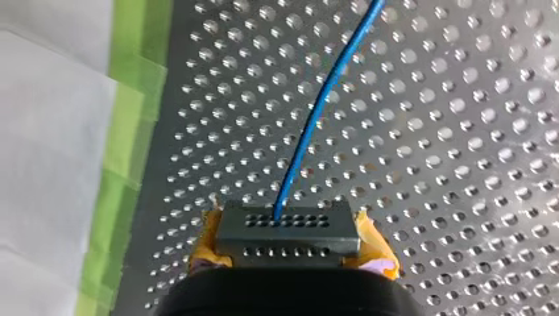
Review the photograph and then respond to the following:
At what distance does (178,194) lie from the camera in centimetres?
34.7

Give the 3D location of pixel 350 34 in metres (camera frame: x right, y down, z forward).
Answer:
(0.046, -0.089, 0.265)

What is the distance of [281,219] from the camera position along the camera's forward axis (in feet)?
0.413

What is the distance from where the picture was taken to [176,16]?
0.297 metres

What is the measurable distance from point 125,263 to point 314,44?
0.273 meters

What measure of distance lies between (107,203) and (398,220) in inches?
10.27

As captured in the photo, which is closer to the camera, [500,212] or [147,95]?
[500,212]

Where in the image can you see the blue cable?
(321,104)

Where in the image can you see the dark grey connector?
(288, 233)

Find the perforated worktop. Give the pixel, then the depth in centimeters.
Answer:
(462, 132), 26.4 centimeters

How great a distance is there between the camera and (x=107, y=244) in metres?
0.386

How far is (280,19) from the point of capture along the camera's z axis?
276mm

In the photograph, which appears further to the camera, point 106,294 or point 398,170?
point 106,294

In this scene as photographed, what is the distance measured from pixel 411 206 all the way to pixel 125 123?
0.242 meters

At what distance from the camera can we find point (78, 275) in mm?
412

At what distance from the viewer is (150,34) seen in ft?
1.009

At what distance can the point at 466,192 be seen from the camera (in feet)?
0.900

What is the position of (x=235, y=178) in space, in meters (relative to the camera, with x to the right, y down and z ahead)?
(-0.037, 0.008, 0.324)

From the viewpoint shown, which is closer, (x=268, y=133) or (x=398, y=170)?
(x=398, y=170)

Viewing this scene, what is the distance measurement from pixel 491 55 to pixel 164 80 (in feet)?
0.765
